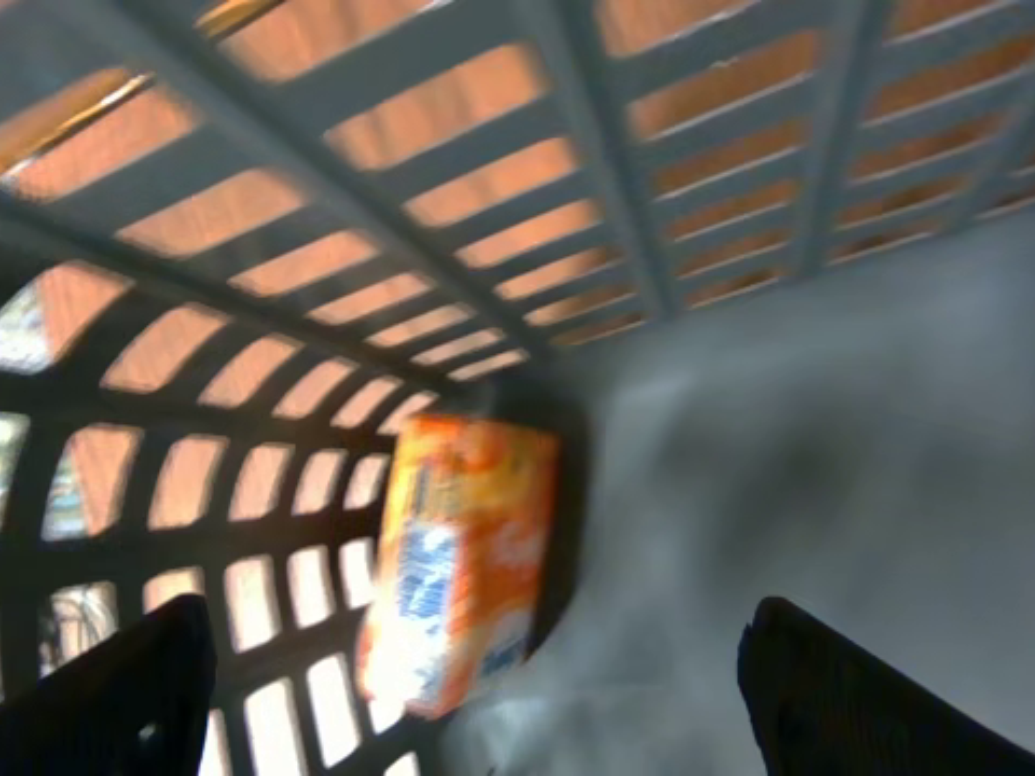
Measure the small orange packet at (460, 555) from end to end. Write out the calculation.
True span ≈ 7.6 cm
Edges: (430, 716), (485, 422)
Span in the image = sqrt((485 - 430)^2 + (716 - 422)^2) = 299 px
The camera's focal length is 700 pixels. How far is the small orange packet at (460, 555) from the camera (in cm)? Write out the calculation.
Depth = focal length * true span / span in the image = 700 * 7.6 / 299 = 17.8 cm
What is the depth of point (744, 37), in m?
0.089
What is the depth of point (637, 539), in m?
0.210
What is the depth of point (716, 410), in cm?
20.7
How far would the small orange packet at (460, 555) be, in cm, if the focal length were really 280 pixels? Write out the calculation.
Depth = focal length * true span / span in the image = 280 * 7.6 / 299 = 7.1 cm
